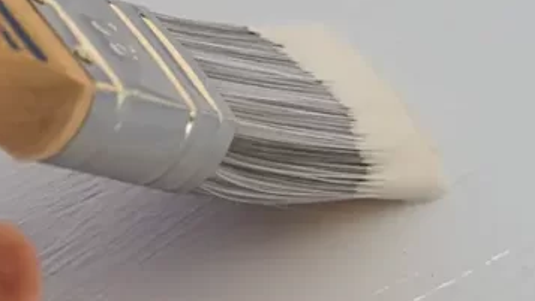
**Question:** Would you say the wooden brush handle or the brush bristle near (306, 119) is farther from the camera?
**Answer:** The brush bristle

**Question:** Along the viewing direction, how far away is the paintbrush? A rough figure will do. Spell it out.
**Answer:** Twenty-five centimetres

